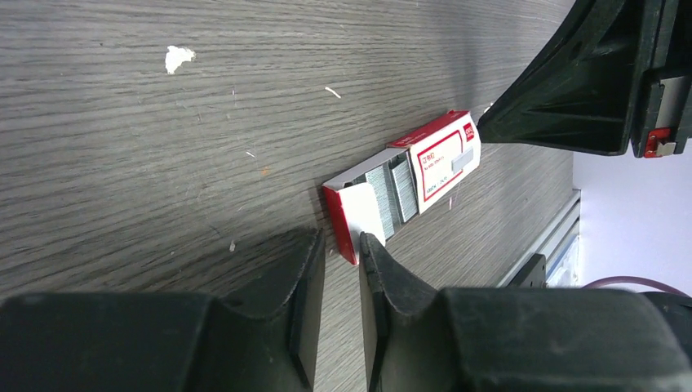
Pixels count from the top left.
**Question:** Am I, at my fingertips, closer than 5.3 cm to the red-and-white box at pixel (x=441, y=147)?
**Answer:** Nope.

